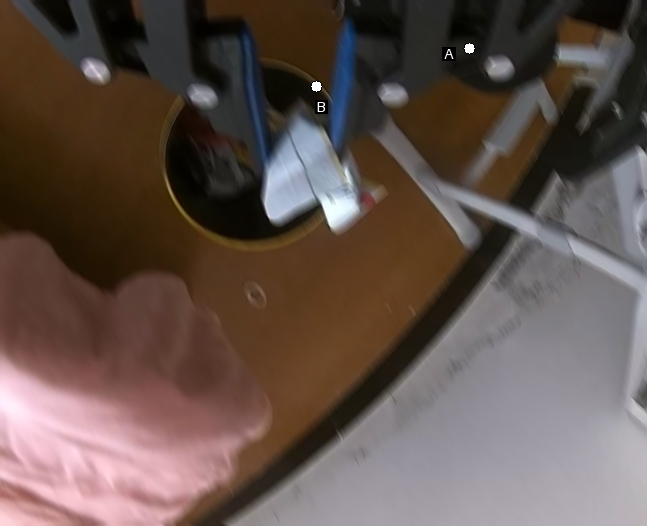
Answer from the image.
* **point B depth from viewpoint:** 39 cm.
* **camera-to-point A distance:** 6 cm.
